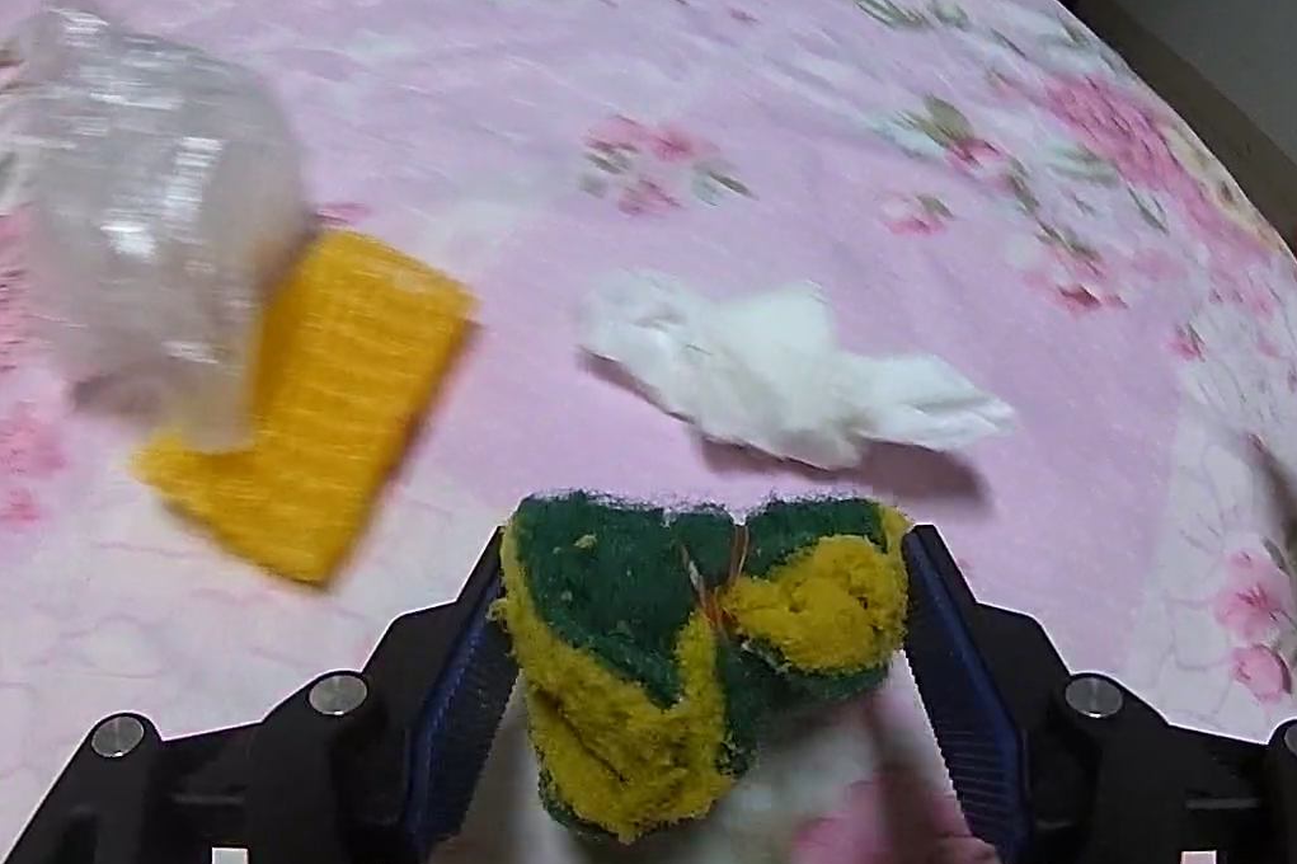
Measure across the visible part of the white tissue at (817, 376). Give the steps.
True size ≈ 9.8 cm
Edges: (582, 316), (1011, 426)
Size in the image = √((1011 − 582)² + (426 − 316)²) = 443 px
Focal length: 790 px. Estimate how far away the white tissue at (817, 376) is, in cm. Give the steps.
Depth = focal length × true size / size in the image = 790 × 9.8 / 443 = 17.5 cm
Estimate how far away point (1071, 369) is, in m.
0.199
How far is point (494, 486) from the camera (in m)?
0.158
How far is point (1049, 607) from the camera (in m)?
0.154
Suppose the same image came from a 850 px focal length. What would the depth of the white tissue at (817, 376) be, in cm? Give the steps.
Depth = focal length × true size / size in the image = 850 × 9.8 / 443 = 18.8 cm
